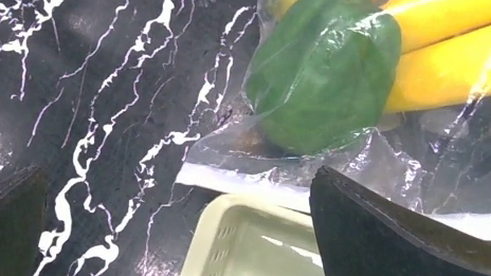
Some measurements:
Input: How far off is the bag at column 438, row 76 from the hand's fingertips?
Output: 0.171 meters
